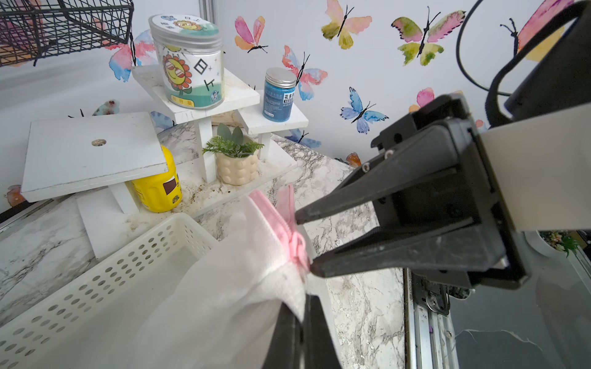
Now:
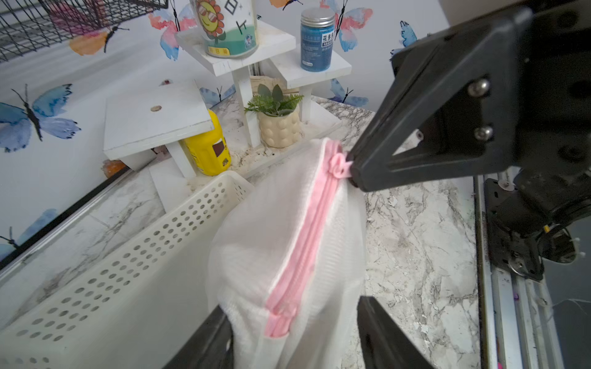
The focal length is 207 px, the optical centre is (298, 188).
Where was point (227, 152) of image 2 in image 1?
[178, 188]
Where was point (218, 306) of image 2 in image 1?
moved
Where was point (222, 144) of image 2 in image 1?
[174, 181]
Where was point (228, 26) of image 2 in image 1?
[195, 83]
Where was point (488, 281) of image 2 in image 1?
[412, 318]
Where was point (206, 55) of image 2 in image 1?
[167, 101]
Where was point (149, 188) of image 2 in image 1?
[73, 224]
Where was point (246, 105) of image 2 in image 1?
[204, 145]
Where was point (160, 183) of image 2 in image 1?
[90, 219]
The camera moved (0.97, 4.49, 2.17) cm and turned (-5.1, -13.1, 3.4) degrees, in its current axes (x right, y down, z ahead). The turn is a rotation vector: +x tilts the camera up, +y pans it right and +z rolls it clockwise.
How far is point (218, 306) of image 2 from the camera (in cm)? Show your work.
Match in image 1: it moved, so can't triangulate
Depth by eye ≈ 8.2 cm
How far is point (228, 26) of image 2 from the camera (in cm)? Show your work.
Match in image 1: (195, 83)
Lens distortion: small, but non-square pixels can throw off triangulation
Depth by eye ≈ 26.6 cm
